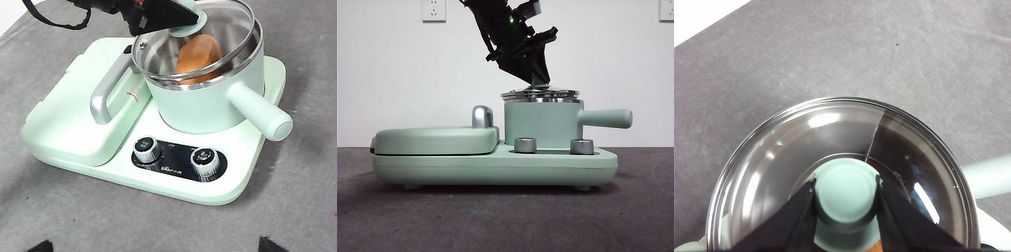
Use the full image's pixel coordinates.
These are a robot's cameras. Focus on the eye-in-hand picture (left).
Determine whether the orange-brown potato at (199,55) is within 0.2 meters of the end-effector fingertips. nope
